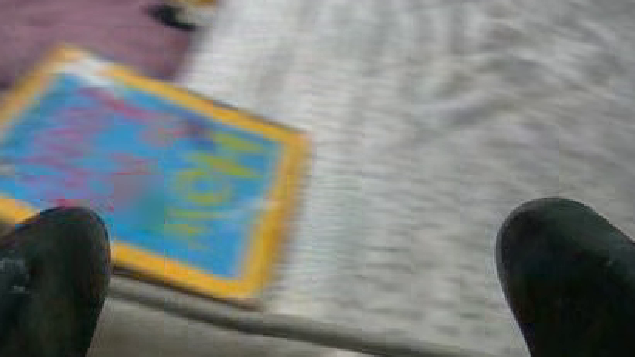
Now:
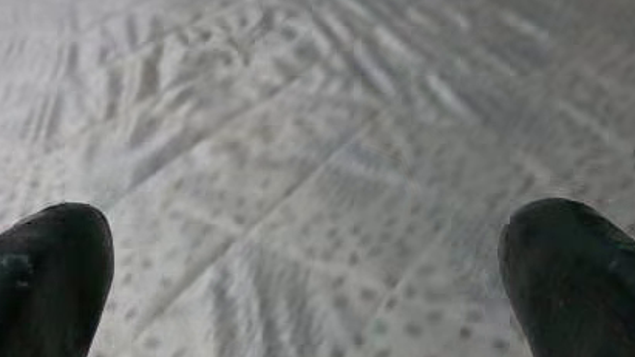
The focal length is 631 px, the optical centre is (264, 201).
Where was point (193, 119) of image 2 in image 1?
[500, 89]
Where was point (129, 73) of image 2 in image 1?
[433, 26]
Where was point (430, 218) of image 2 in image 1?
out of view
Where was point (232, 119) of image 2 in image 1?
[537, 101]
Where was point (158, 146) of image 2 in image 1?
[470, 102]
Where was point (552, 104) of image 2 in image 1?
out of view
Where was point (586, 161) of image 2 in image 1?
out of view
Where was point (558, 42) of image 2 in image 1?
out of view
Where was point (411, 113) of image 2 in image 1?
out of view
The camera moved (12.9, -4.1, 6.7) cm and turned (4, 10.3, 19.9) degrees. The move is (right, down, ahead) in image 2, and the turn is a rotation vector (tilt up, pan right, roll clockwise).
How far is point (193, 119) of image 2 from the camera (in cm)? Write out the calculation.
Same point in image 1: (500, 89)
Lens distortion: small
Corrected for the turn = (500, 89) rotated by (-4, -10.3, -19.9) degrees = (336, 87)
Parallax in x = 336 - 193 = 143 px
Pixels from centre = 336 - 264 = 72 px
Depth = (focal length * move right - pixels from centre * move ahead) / parallax = (631 * 12.9 - 72 * 6.7) / 143 = (8139.9 - 482.4) / 143 = 7657.5 / 143 = 53.5 cm
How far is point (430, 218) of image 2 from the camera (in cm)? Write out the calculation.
Same point in image 1: out of view, so can't triangulate
Depth ≈ 40.0 cm
